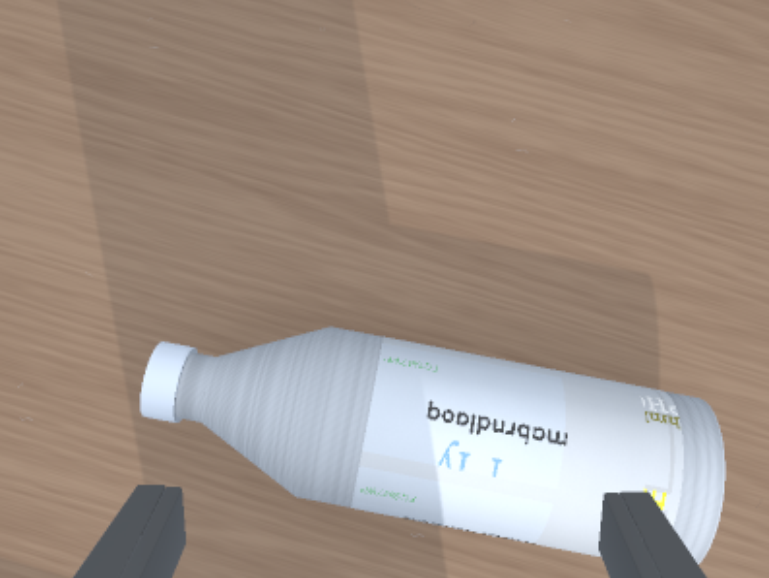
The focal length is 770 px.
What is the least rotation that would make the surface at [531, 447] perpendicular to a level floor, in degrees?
83 degrees.
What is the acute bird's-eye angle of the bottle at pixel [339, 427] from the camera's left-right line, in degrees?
11 degrees.
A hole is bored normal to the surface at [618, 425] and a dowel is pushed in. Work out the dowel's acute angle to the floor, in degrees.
59 degrees.
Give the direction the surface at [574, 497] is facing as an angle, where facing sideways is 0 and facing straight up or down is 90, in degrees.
72 degrees.
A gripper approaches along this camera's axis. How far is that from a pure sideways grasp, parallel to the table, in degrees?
84 degrees.
